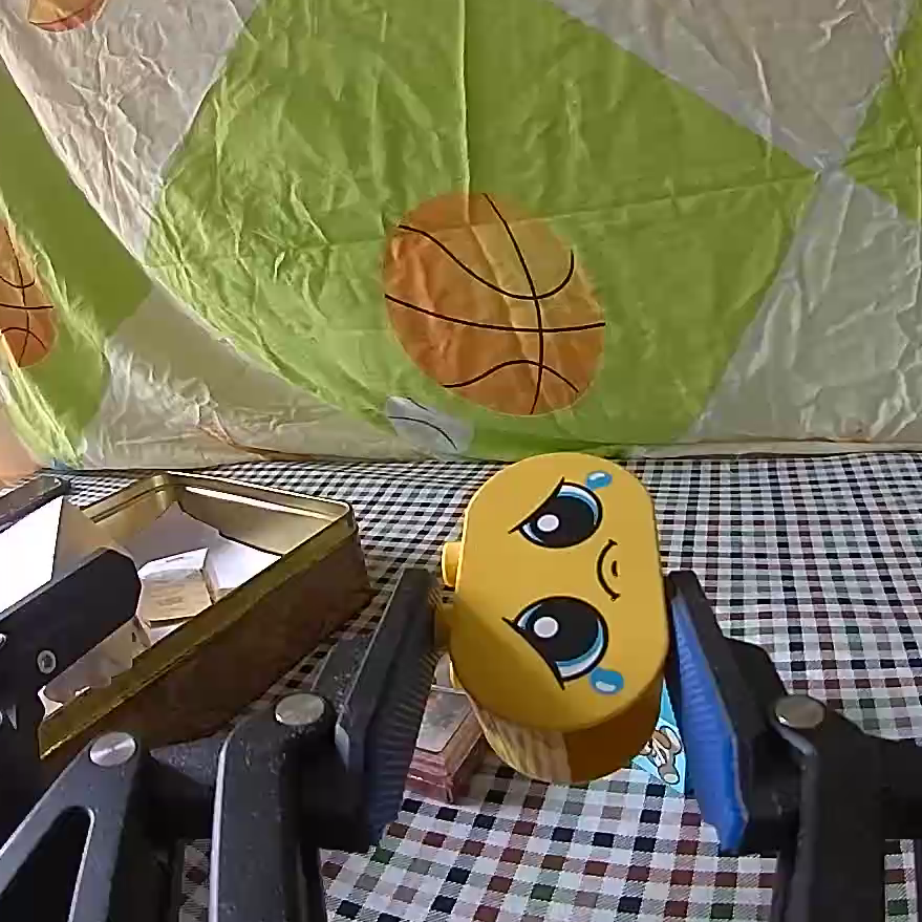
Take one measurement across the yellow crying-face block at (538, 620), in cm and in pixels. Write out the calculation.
Actual size ≈ 3.8 cm
Endpoints: (446, 632), (665, 605)
Apparent size = √((665 − 446)² + (632 − 605)²) = 221 px
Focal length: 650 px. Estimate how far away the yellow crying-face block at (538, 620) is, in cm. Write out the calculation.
Depth = focal length × actual size ÷ apparent size = 650 × 3.8 ÷ 221 = 11.2 cm
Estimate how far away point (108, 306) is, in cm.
49.2
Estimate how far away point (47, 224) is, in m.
0.468
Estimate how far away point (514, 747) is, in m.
0.104
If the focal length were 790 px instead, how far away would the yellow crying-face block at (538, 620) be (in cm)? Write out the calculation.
Depth = focal length × actual size ÷ apparent size = 790 × 3.8 ÷ 221 = 13.6 cm
